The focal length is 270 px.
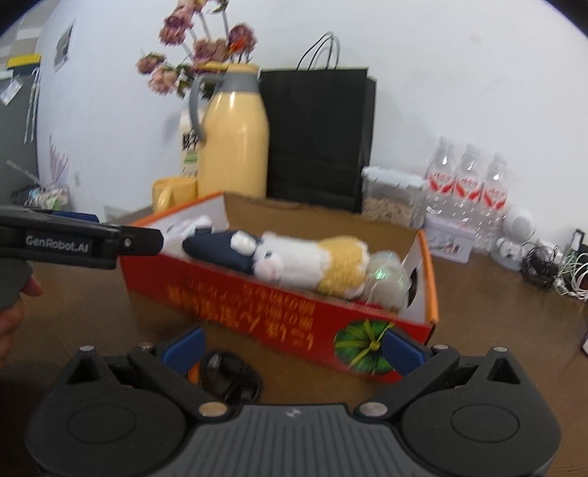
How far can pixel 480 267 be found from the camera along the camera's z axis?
446 millimetres

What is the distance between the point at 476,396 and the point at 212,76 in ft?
1.73

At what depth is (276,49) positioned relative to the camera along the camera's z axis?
21.57 inches

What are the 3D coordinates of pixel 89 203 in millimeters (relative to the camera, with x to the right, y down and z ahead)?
(-1182, -351, 1221)

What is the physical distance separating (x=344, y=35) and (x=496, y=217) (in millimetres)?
541

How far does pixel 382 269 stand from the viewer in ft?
0.89

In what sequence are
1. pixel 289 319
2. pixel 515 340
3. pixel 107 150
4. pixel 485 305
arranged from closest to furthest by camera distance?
pixel 289 319, pixel 515 340, pixel 485 305, pixel 107 150

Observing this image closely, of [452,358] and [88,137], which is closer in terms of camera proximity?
[452,358]

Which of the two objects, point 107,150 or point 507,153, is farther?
point 107,150

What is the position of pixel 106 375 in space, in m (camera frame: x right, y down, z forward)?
(-0.054, 0.032, 0.060)

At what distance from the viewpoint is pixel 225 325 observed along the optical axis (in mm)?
247

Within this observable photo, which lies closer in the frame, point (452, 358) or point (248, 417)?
point (248, 417)

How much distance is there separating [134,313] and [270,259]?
161 millimetres

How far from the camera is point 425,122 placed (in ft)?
1.61

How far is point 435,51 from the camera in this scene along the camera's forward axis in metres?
0.40

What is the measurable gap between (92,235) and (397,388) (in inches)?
5.91

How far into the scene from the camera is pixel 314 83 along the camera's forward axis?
0.47 metres

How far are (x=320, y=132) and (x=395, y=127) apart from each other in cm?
18.0

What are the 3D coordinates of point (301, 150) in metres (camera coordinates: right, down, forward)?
(0.015, -0.238, 0.536)

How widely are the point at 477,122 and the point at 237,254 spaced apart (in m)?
0.57

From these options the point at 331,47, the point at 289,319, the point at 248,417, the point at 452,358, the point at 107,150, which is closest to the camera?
the point at 248,417

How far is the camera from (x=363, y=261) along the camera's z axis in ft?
0.87

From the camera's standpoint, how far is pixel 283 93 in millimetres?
506
